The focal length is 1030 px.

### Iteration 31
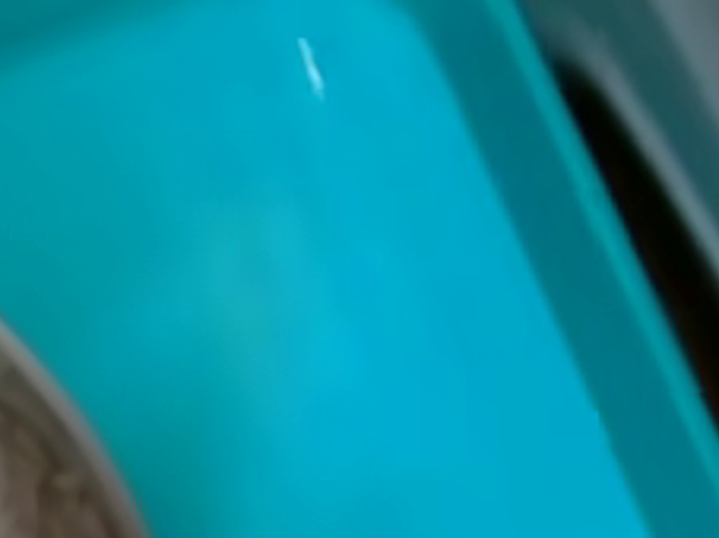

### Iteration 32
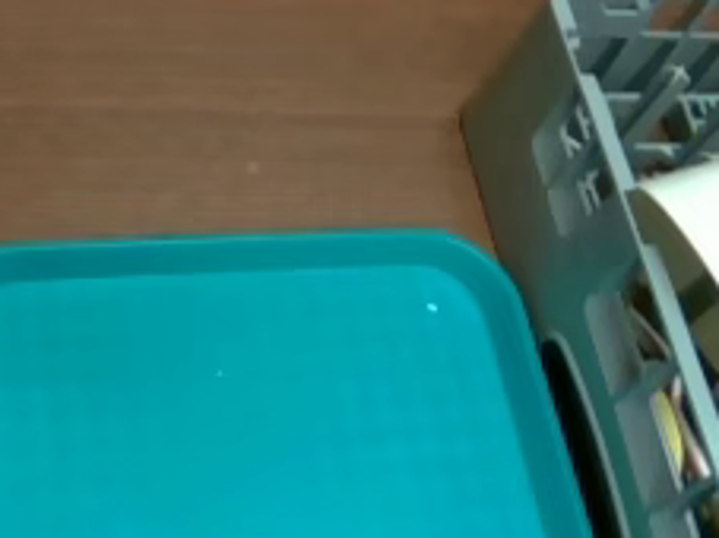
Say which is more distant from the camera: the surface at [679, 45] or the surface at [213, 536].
The surface at [679, 45] is more distant.
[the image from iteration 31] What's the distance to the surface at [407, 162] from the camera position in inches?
Roughly 9.2 inches from the viewpoint.
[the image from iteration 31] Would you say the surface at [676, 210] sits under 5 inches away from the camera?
no
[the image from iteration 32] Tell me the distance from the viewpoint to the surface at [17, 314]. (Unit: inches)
About 19.0 inches from the camera.
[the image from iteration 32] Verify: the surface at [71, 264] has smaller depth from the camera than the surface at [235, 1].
yes
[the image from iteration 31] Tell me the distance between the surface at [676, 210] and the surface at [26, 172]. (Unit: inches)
Roughly 5.2 inches in a straight line.
